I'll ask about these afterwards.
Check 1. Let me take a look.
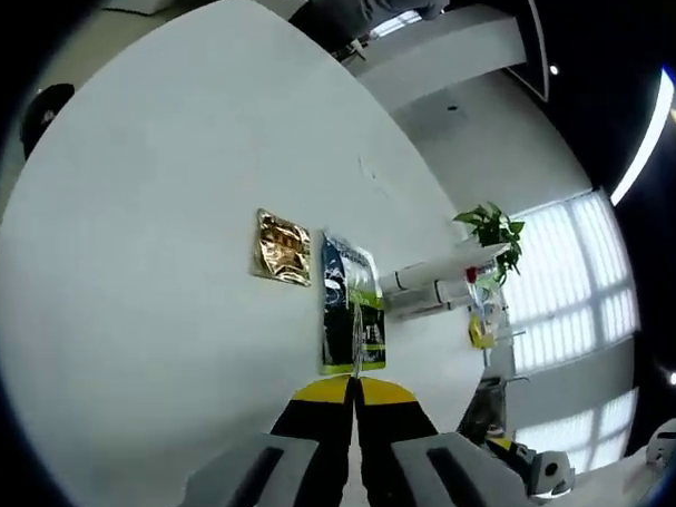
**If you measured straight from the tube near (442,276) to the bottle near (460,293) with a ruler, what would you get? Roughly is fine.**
Around 4 cm

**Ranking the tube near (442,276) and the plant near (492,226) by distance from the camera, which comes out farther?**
The plant

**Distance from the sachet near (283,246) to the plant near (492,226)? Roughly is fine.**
Around 107 cm

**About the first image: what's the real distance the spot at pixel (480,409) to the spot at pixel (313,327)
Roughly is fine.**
Around 246 cm

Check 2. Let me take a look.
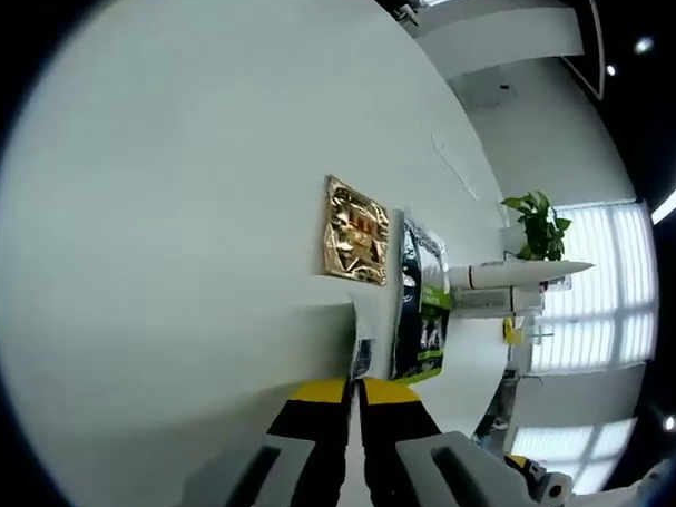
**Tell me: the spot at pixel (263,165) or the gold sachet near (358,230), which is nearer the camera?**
The spot at pixel (263,165)

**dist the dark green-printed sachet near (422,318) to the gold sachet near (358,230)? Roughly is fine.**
Around 11 cm

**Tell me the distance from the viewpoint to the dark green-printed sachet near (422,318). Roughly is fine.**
Around 20 cm

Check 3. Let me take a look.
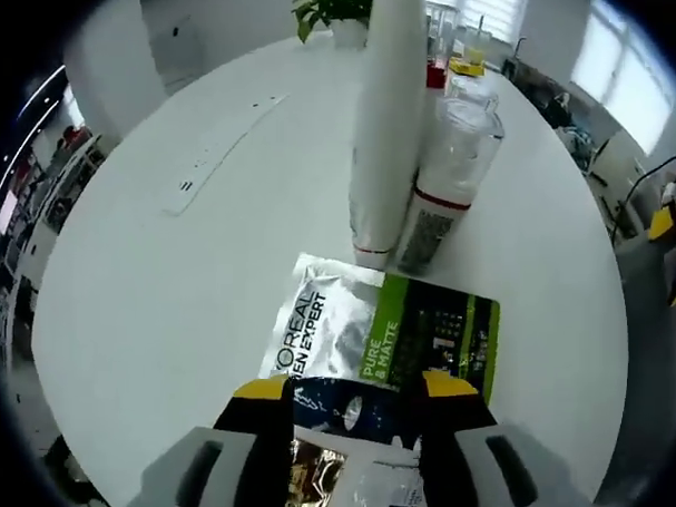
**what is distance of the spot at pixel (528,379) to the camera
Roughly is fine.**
Around 11 cm

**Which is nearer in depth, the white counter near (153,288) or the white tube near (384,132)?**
The white tube

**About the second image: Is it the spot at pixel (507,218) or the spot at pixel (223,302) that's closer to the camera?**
The spot at pixel (223,302)

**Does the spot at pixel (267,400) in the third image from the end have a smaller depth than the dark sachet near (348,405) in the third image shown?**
No

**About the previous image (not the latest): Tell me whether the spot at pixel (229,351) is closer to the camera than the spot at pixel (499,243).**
Yes

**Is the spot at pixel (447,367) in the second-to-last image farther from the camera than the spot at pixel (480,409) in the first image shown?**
No

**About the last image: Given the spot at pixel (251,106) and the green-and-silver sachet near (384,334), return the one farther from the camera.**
The spot at pixel (251,106)

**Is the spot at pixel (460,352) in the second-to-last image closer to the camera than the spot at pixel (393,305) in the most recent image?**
No

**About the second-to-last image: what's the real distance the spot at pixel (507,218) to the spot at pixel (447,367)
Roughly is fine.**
Around 129 cm

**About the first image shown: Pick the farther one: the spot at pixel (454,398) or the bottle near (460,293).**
The spot at pixel (454,398)

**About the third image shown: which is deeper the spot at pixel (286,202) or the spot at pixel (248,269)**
The spot at pixel (286,202)

